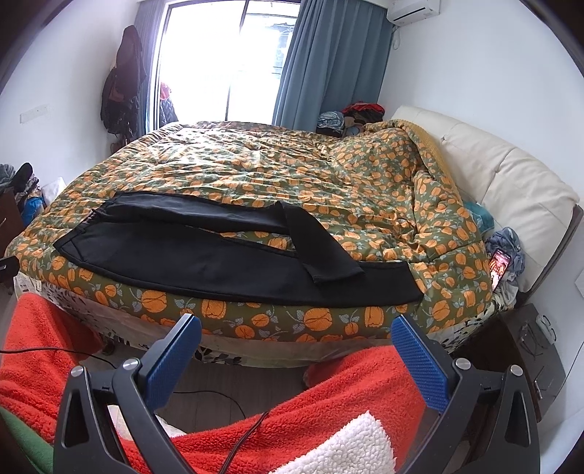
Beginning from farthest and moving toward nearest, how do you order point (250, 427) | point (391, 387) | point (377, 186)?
point (377, 186), point (391, 387), point (250, 427)

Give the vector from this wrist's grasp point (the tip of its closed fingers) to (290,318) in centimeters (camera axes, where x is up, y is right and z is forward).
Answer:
(-8.4, -1.0, 25.0)

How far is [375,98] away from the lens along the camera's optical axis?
205.8 cm

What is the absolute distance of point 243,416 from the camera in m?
0.557

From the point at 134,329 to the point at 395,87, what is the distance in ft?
8.597

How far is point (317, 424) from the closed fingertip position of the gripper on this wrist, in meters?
0.153

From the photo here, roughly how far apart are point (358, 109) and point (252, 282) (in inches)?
90.63

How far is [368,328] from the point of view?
403 mm

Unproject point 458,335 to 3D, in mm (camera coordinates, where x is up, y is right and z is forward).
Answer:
(-258, 492, 504)

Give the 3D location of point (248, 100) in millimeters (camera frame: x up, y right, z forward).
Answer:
(1756, -547, 2148)

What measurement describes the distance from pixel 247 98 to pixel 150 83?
1.249 m

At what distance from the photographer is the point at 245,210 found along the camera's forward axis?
0.637 m

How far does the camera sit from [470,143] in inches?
30.25

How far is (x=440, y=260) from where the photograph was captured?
52.1cm

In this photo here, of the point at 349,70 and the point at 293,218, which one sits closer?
the point at 293,218

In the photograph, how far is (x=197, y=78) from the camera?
1996mm

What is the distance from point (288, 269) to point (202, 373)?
1.745 feet

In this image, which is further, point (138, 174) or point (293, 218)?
point (138, 174)

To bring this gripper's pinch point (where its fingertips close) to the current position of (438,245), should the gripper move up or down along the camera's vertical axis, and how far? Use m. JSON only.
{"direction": "up", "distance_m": 0.048}

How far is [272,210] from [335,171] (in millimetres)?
567

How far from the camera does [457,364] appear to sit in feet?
0.208

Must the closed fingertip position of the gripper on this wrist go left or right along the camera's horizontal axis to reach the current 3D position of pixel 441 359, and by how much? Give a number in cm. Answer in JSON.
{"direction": "right", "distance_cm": 6.1}

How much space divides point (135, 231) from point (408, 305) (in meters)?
0.649

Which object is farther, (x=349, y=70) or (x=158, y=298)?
(x=349, y=70)

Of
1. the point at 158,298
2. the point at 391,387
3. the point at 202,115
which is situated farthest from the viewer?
the point at 202,115

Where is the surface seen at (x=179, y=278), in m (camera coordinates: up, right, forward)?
(-0.053, -0.216, 0.375)

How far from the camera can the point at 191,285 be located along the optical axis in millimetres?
371
